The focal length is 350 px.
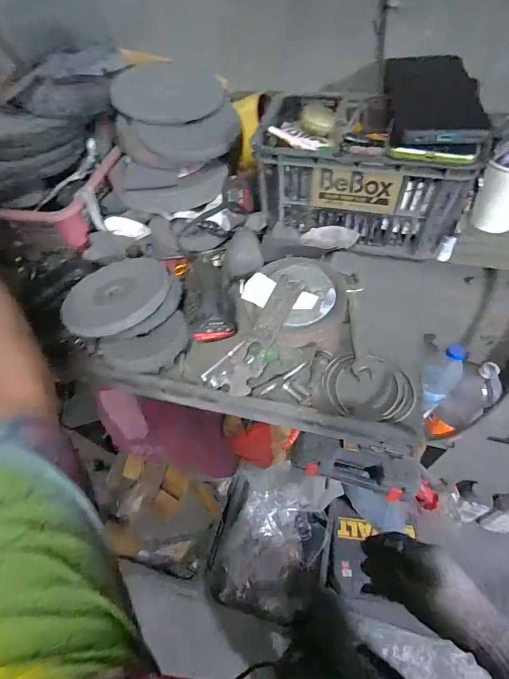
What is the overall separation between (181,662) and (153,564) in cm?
26.9

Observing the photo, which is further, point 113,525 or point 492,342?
point 113,525

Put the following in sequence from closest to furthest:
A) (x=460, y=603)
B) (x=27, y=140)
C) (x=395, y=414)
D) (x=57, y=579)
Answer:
1. (x=57, y=579)
2. (x=395, y=414)
3. (x=460, y=603)
4. (x=27, y=140)

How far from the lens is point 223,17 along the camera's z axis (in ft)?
1.394

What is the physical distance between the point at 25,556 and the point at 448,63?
0.563 meters

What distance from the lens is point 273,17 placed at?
419 millimetres

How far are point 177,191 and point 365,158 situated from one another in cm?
21.6

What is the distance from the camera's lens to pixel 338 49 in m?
0.423

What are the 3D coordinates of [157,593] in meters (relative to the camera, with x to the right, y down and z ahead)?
(-0.302, 0.789, 1.093)

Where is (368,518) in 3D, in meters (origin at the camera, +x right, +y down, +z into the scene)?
(0.344, 0.541, 1.068)

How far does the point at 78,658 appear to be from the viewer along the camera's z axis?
163mm

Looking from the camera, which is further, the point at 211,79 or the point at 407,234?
the point at 211,79

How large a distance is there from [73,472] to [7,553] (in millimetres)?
62

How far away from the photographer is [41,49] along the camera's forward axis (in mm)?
440

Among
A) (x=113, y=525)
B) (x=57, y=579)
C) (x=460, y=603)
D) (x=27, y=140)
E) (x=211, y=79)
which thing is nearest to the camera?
(x=57, y=579)

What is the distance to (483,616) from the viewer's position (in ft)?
1.207

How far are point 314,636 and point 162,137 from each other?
4.114 feet

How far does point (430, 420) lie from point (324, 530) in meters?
0.573

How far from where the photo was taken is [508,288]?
0.589m

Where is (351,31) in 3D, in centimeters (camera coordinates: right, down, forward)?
(11.1, -35.2, 40.8)

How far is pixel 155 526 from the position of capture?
41.03 inches

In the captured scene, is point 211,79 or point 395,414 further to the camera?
point 211,79

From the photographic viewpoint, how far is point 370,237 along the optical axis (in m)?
0.420
